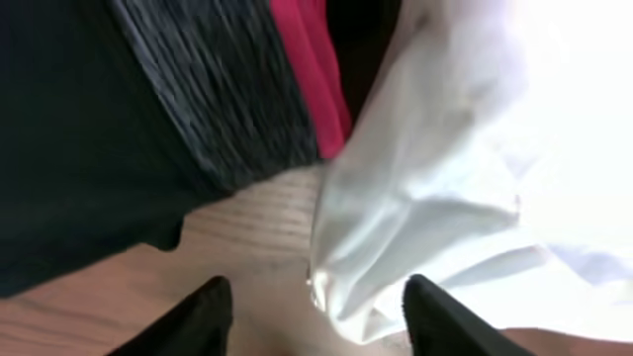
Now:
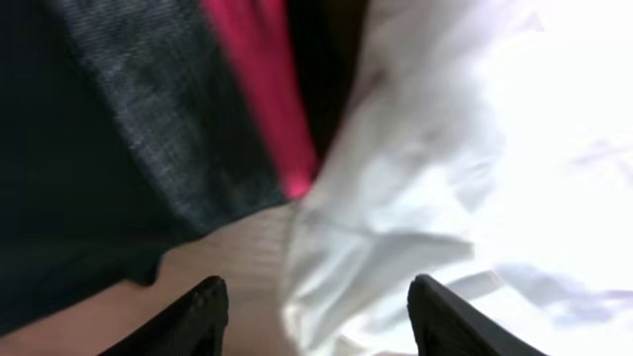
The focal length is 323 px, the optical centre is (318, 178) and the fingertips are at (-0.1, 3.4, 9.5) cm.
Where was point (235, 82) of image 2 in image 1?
[265, 17]
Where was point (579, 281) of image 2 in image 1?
out of view
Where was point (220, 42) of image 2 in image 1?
out of view
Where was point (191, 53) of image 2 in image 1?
out of view
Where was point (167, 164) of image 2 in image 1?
[189, 111]
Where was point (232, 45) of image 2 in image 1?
out of view
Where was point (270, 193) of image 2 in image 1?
[300, 148]
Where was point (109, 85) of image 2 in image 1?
[124, 15]
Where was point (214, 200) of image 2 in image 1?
[239, 154]
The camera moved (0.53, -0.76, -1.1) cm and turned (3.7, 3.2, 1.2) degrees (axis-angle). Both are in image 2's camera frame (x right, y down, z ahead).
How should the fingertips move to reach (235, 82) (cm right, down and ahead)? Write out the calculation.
Match in image 1: (265, 17)
Lens distortion: small
With the camera's turn undone = (265, 17) rotated by (-3.7, -3.2, -1.2) degrees = (245, 42)
Disparity in y = 42 - 82 = -40 px
Pixels from centre = 42 - 178 = -136 px
Depth = (focal length * move down - pixels from centre * move ahead) / disparity = (323 * (-0.76) - (-136) * (-1.1)) / (-40) = (-245.48 - 149.6) / (-40) = -395.08 / (-40) = 9.9 cm
Right of the camera = (x - centre x) * depth / focal length = (235 - 318) * 9.9 / 323 = -2.5 cm
Down from the camera = (y - centre y) * depth / focal length = (82 - 178) * 9.9 / 323 = -2.9 cm
Offset = (right, down, depth) - fingertips = (-2.5, -2.9, 9.9) - (-0.1, 3.4, 9.5) = (-2.4, -6.3, 0.4) cm
Between the fingers? no
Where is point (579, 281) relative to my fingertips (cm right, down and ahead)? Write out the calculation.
Match in image 1: out of view, so can't triangulate
Depth ≈ 18.1 cm
Right of the camera ≈ 14.9 cm
Down from the camera ≈ 5.9 cm
Offset = (right, down, depth) - fingertips = (14.9, 5.9, 18.1) - (-0.1, 3.4, 9.5) = (15.0, 2.5, 8.6) cm
Between the fingers? no
